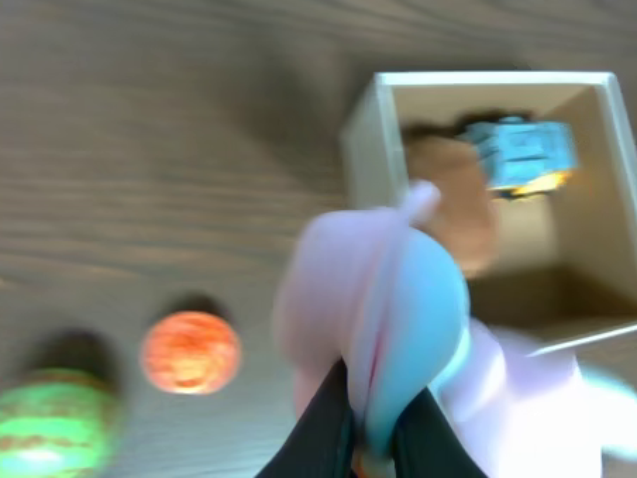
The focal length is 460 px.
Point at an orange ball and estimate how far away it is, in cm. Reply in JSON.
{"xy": [192, 344], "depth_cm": 29.7}
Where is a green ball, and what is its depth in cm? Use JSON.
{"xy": [42, 433], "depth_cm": 23.5}
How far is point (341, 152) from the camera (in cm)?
38.3
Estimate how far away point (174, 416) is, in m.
0.31
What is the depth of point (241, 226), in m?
0.35
